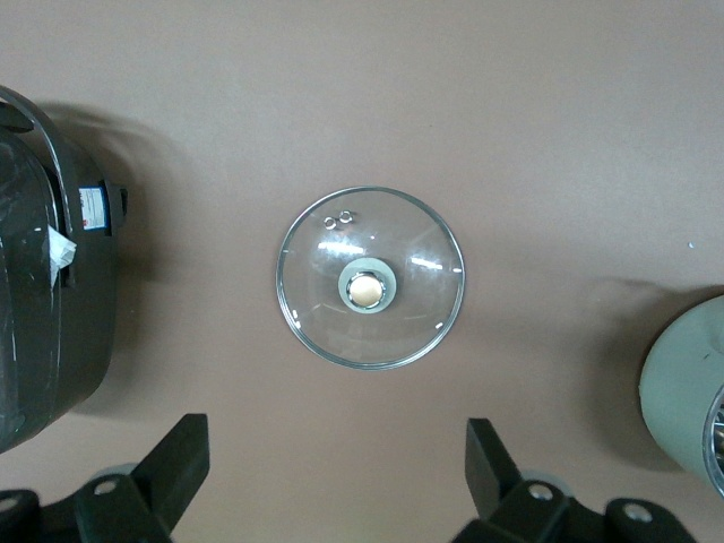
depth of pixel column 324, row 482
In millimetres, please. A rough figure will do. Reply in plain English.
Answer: Seen from the camera, pixel column 324, row 482 lies at a depth of 630 mm.
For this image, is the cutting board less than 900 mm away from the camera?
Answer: I can't tell, because I don't see any cutting board.
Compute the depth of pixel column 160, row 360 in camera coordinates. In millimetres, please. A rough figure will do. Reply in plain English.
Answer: The estimated depth of pixel column 160, row 360 from the camera is 605 mm.
